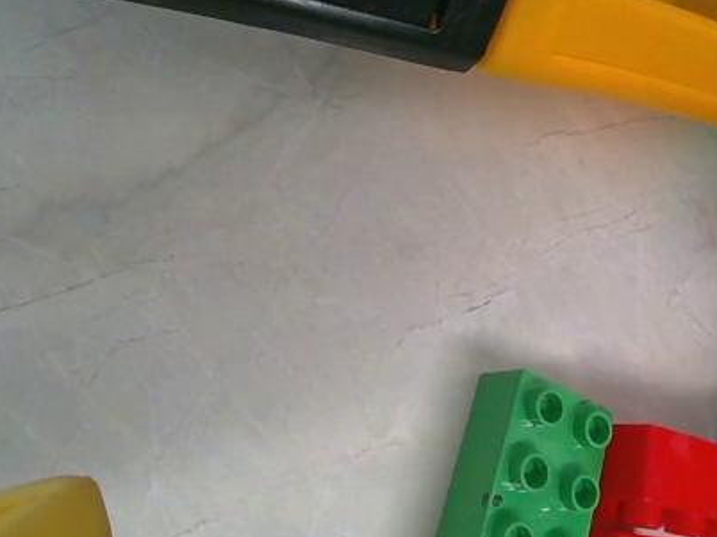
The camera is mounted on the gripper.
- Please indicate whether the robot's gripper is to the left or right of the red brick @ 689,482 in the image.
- Left.
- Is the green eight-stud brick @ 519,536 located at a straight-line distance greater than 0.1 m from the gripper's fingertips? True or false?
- False.
